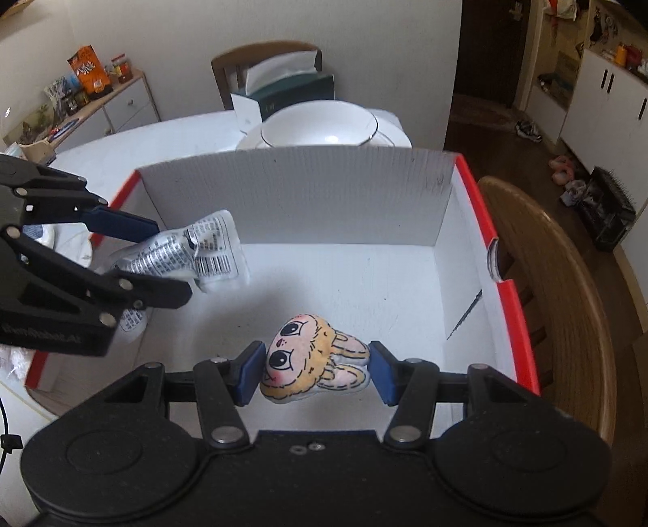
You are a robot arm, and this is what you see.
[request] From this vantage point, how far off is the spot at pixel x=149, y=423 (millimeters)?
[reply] The spot at pixel x=149, y=423 sits about 54 mm away.
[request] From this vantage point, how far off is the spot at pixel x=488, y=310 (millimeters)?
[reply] The spot at pixel x=488, y=310 sits about 148 mm away.
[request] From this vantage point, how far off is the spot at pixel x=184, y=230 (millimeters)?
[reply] The spot at pixel x=184, y=230 sits about 188 mm away.
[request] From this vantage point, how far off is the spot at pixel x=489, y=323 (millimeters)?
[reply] The spot at pixel x=489, y=323 sits about 144 mm away.
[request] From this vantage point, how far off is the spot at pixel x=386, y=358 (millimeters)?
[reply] The spot at pixel x=386, y=358 sits about 111 mm away.
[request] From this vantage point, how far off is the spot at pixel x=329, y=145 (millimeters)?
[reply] The spot at pixel x=329, y=145 sits about 208 mm away.
